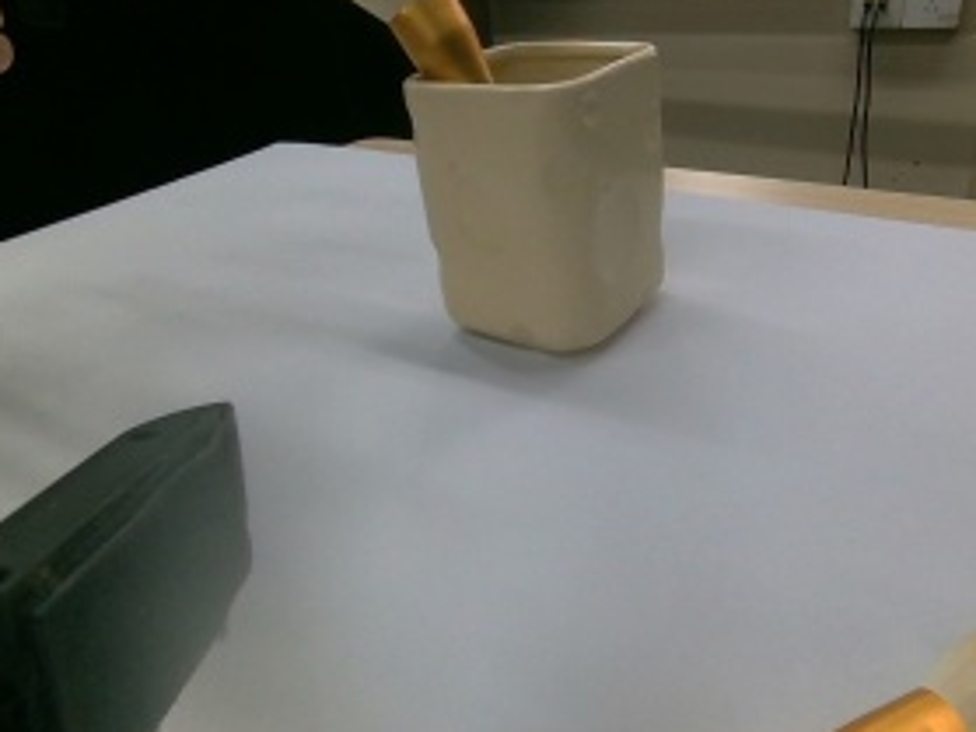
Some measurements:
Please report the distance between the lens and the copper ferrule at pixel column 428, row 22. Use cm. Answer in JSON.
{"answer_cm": 28.4}

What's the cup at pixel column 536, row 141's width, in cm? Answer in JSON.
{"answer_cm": 9.7}

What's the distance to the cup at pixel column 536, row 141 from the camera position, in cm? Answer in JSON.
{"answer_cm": 26.2}

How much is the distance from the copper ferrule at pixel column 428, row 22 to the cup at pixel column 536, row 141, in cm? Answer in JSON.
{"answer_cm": 6.9}

